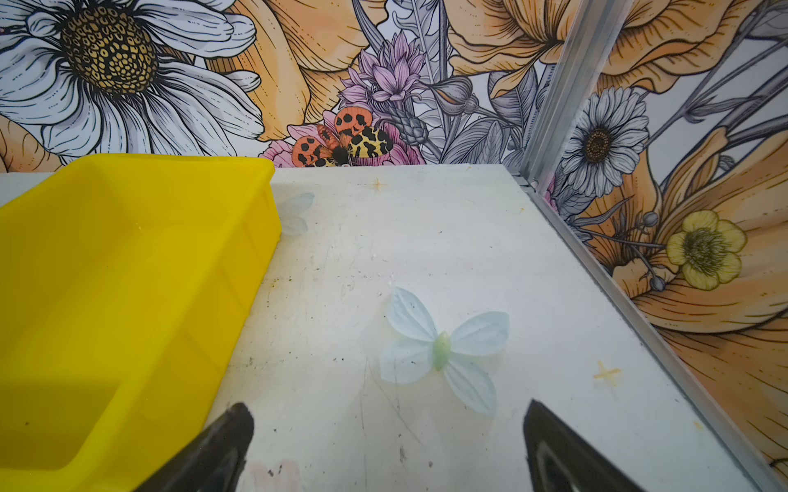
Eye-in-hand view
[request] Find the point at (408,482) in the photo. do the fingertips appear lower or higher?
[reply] higher
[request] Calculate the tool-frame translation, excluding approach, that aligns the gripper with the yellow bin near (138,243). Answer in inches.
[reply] 9.9 inches left, 1.1 inches down
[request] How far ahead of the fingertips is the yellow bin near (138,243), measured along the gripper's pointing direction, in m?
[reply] 0.199 meters
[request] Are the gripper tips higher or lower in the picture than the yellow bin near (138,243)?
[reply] lower
